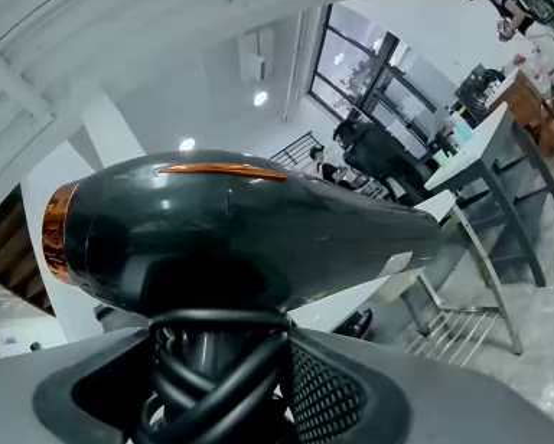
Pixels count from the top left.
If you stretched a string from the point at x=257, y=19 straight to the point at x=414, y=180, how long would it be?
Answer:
1.84 m
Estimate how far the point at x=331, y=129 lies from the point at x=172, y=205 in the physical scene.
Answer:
7.24 m
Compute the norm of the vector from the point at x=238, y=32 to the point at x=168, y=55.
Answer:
0.69 m
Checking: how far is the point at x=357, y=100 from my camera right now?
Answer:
5.50 m
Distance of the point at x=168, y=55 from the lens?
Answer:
1.27 m
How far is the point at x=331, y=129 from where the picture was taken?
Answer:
6.52 m
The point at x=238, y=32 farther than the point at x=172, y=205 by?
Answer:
1.47 m
